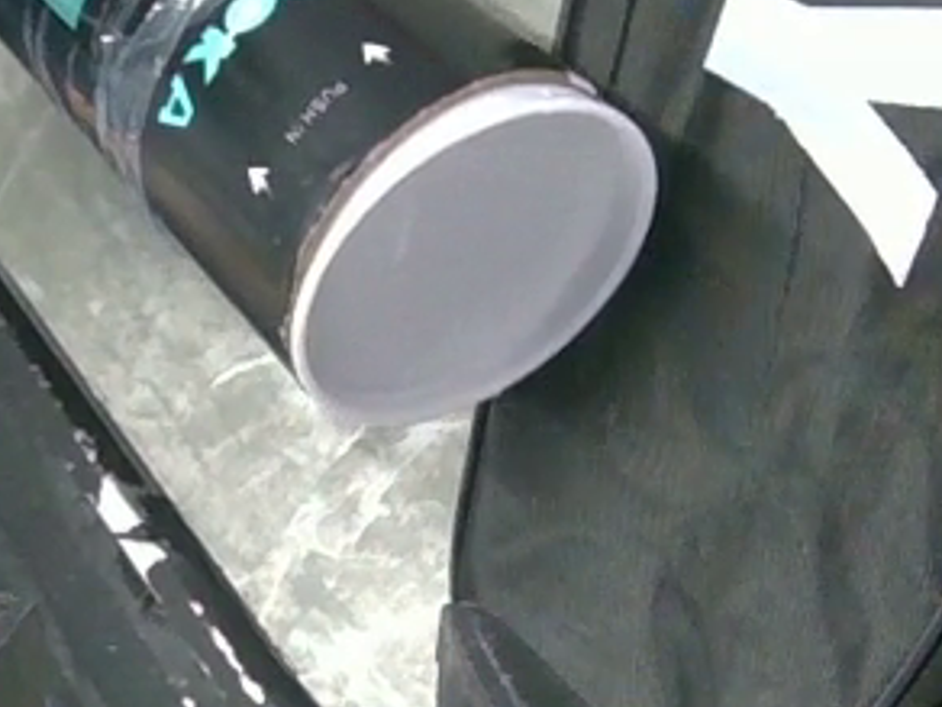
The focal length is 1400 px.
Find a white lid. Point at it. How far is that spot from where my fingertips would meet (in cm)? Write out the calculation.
Where the fingertips would meet: at (232, 628), depth ≈ 14.9 cm
White lid: at (466, 266), depth ≈ 22.1 cm
Ahead = object depth − fingertip depth = 22.1 − 14.9 = 7.2 cm
Right of the fingertips ≈ 3.4 cm
Down from the fingertips ≈ -4.8 cm
Distance = √(ahead² + right² + down²) = √(7.2² + 3.4² + (-4.8)²) = 9.3 cm
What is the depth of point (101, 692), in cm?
35.9
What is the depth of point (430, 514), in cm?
29.1
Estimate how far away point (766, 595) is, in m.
0.225
